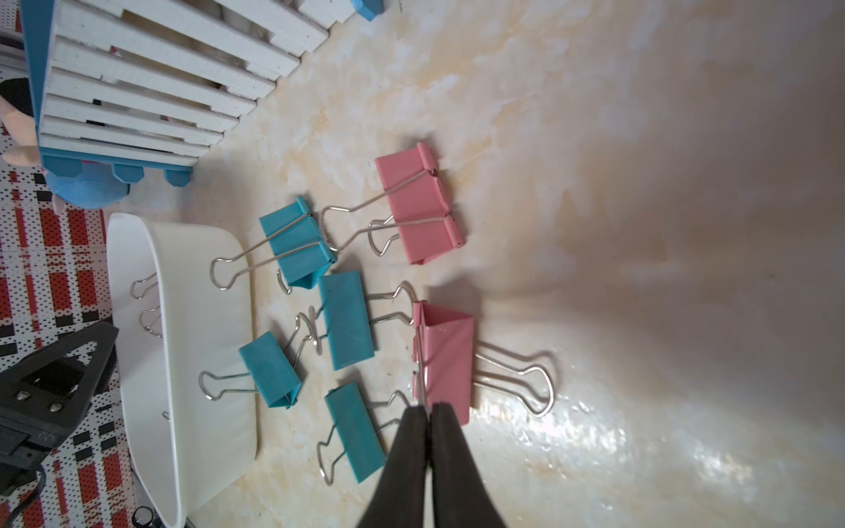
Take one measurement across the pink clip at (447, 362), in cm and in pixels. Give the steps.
True size ≈ 2.7 cm
Edge pixels: (415, 362), (472, 363)
Apparent size = √((472 − 415)² + (363 − 362)²) = 57 px
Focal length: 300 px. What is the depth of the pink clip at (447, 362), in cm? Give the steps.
Depth = focal length × true size / apparent size = 300 × 2.7 / 57 = 14.2 cm
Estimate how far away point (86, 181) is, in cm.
41.4
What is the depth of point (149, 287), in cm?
31.0
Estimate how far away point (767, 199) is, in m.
0.09
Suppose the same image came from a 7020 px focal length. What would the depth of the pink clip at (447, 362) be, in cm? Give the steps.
Depth = focal length × true size / apparent size = 7020 × 2.7 / 57 = 332.5 cm
